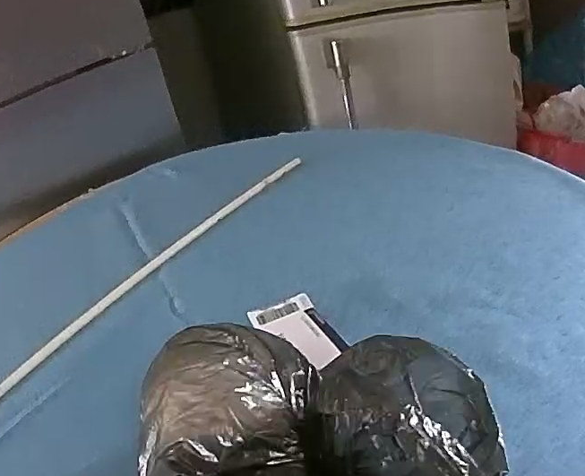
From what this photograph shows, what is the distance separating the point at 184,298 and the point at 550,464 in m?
0.309

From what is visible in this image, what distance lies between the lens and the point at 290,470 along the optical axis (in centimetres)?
10.2

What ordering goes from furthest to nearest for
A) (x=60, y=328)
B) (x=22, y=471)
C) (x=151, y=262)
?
(x=151, y=262)
(x=60, y=328)
(x=22, y=471)

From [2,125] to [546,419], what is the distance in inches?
29.59

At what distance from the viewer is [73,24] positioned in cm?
70.7

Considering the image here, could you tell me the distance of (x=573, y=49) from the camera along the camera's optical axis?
4.628 feet

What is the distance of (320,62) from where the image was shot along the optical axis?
932 mm

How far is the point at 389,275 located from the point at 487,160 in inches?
9.92

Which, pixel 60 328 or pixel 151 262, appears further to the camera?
pixel 151 262

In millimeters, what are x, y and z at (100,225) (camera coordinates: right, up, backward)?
(-222, 21, -624)

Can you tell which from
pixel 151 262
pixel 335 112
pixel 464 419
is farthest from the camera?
pixel 335 112

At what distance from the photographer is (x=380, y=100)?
99.2 centimetres

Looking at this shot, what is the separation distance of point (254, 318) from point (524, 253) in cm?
22.9

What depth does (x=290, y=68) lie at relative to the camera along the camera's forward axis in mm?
971

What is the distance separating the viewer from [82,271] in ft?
1.747

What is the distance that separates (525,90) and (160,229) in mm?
1263

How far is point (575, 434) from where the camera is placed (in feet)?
0.878

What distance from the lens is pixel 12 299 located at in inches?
20.45

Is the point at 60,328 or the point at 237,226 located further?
the point at 237,226

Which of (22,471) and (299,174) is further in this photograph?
(299,174)

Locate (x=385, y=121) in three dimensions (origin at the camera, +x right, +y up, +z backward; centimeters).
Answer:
(17.4, 22.3, -101.1)

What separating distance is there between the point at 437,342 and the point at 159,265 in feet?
0.892

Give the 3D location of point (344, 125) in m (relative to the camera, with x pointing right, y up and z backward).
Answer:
(0.095, 0.206, -0.986)
